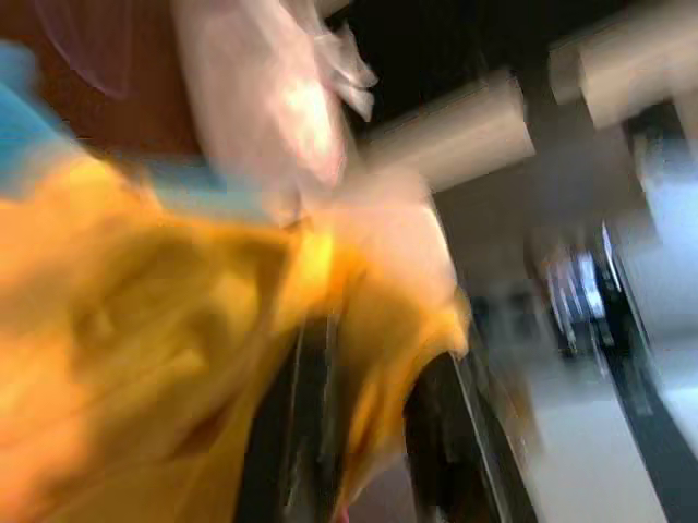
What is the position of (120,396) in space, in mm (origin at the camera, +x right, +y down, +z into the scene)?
(-56, 33, 108)

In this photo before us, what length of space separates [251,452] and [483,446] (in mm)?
35

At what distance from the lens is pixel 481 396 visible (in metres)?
0.07

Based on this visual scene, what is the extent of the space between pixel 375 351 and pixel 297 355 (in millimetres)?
16

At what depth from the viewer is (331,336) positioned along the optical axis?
0.260 ft

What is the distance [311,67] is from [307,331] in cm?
41.8

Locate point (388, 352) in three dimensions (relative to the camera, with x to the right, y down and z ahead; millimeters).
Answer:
(7, 17, 81)

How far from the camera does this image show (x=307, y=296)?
0.10 m

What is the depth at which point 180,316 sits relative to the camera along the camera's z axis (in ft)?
0.38

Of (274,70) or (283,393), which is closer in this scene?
(283,393)

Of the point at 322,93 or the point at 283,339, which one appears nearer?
the point at 283,339

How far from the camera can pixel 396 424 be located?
0.08 meters

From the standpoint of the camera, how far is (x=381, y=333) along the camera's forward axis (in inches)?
3.31

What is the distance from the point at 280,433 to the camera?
66mm

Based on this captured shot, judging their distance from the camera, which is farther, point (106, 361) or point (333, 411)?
point (106, 361)

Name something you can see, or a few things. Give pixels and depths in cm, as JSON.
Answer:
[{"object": "fabric", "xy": [164, 359], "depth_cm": 11.2}]

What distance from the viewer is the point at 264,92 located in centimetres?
42.6
